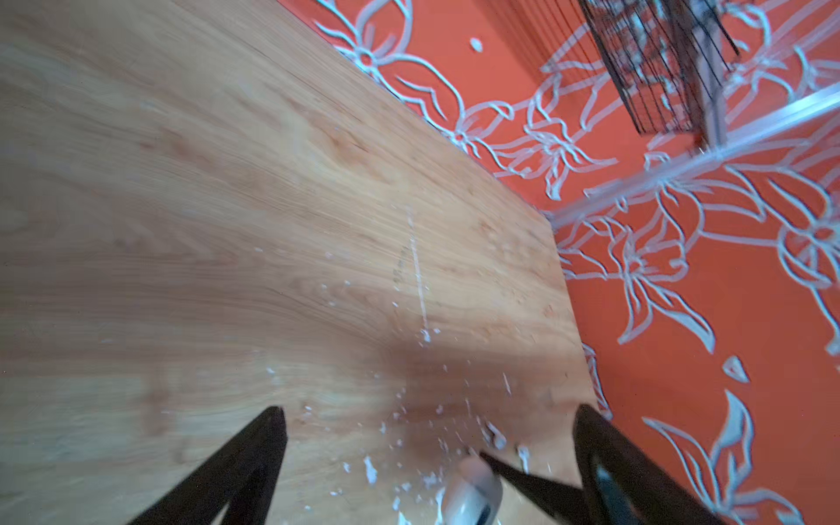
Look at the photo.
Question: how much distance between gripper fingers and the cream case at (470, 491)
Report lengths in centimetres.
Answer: ~15 centimetres.

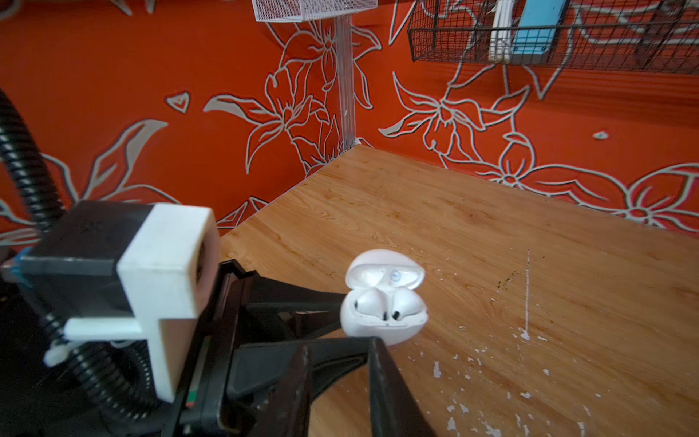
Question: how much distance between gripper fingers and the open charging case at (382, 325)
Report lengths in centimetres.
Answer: ~4 centimetres.

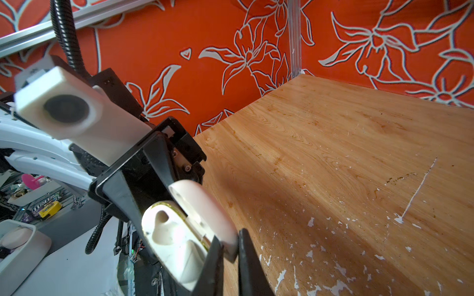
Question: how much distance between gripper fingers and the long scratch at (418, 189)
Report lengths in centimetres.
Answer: ~41 centimetres.

